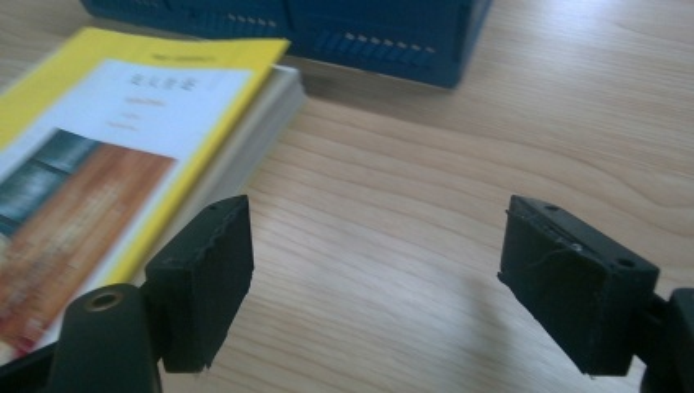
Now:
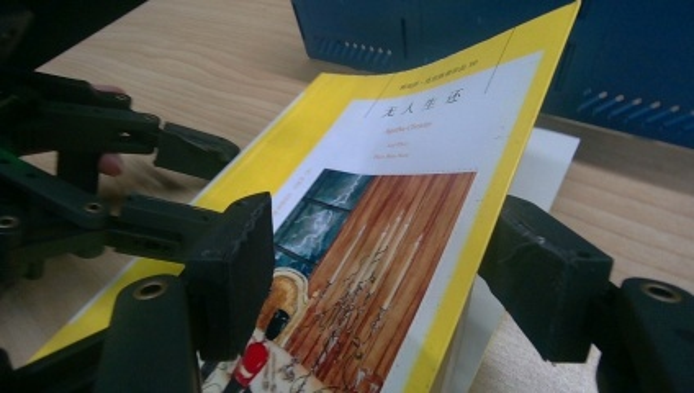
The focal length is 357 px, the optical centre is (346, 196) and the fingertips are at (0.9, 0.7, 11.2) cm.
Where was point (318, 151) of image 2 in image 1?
[55, 109]
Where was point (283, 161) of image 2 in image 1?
[15, 118]
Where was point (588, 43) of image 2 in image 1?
out of view
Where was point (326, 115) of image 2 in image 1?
[76, 71]
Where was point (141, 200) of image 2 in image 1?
out of view
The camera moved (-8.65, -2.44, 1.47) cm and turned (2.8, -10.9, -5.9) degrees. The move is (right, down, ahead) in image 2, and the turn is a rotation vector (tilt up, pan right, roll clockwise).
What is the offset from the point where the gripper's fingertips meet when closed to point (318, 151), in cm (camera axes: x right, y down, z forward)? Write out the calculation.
Match in image 1: (55, 109)
Lens distortion: small
Without the rotation = (55, 109) rotated by (-2.8, 10.9, 5.9) degrees = (164, 114)
Disparity in x = 164 - 318 = -154 px
Pixels from centre = 164 - 346 = -182 px
Depth = (focal length × move right - pixels from centre × move ahead) / disparity = (357 × (-8.65) - (-182) × 1.47) / (-154) = (-3088.05 - (-267.54)) / (-154) = -2820.51 / (-154) = 18.3 cm
Right of the camera = (x - centre x) × depth / focal length = (318 - 346) × 18.3 / 357 = -1.4 cm
Down from the camera = (y - centre y) × depth / focal length = (151 - 196) × 18.3 / 357 = -2.3 cm
Offset = (right, down, depth) - fingertips = (-1.4, -2.3, 18.3) - (0.9, 0.7, 11.2) = (-2.3, -3.0, 7.1) cm
Would closing now pinch that exact spot? no
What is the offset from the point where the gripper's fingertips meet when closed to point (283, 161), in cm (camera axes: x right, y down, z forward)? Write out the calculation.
Match in image 1: (15, 118)
Lens distortion: small
Without the rotation = (15, 118) rotated by (-2.8, 10.9, 5.9) degrees = (133, 120)
Disparity in x = 133 - 283 = -150 px
Pixels from centre = 133 - 346 = -213 px
Depth = (focal length × move right - pixels from centre × move ahead) / disparity = (357 × (-8.65) - (-213) × 1.47) / (-150) = (-3088.05 - (-313.11)) / (-150) = -2774.94 / (-150) = 18.5 cm
Right of the camera = (x - centre x) × depth / focal length = (283 - 346) × 18.5 / 357 = -3.3 cm
Down from the camera = (y - centre y) × depth / focal length = (161 - 196) × 18.5 / 357 = -1.8 cm
Offset = (right, down, depth) - fingertips = (-3.3, -1.8, 18.5) - (0.9, 0.7, 11.2) = (-4.2, -2.5, 7.3) cm
Would closing now pinch that exact spot? no
